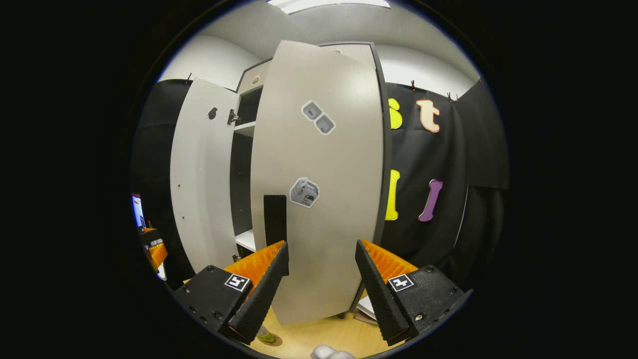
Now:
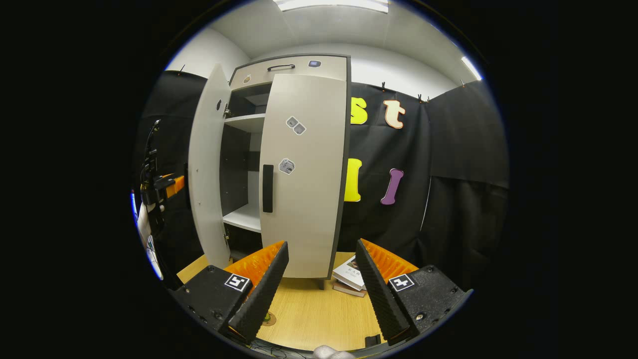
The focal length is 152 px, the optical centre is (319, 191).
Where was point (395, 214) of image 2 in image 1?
[432, 231]
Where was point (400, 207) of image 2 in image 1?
[438, 223]
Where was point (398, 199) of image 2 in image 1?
[436, 215]
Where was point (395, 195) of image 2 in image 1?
[433, 210]
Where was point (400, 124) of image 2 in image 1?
[437, 127]
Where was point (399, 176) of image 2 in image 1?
[438, 188]
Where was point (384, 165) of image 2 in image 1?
[424, 176]
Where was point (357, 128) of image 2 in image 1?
[392, 133]
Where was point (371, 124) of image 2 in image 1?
[407, 128]
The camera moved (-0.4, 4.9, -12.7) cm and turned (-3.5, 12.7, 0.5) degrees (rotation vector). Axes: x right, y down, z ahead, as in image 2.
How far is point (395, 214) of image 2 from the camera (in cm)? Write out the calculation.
Match in image 1: (432, 231)
Lens distortion: too large to triangulate
Estimated depth ≈ 103.7 cm
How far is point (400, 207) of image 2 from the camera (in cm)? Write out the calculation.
Match in image 1: (438, 223)
Lens distortion: too large to triangulate
Estimated depth ≈ 102.4 cm
